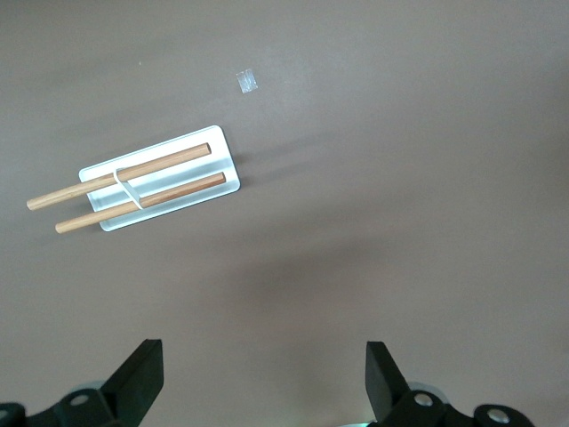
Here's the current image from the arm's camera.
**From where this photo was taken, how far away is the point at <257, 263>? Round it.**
about 58 cm

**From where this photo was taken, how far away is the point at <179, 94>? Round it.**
about 52 cm

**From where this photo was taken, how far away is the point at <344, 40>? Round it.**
about 51 cm

